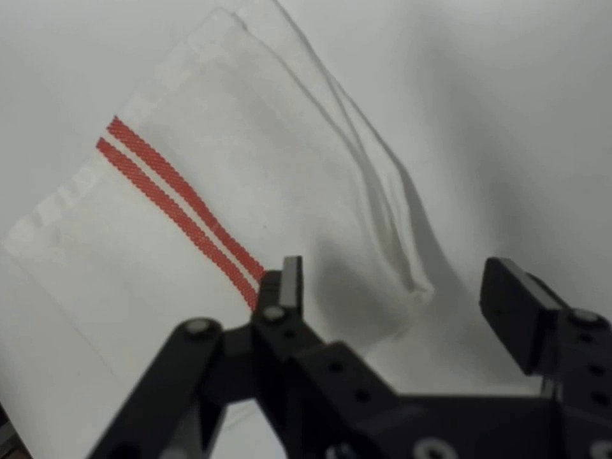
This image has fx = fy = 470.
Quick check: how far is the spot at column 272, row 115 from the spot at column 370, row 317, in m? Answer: 0.090 meters
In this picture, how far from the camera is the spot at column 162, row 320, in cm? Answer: 23.8 centimeters
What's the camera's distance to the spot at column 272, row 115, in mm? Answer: 178 millimeters
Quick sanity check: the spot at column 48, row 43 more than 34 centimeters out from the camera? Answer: no
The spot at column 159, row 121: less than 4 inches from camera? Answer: no
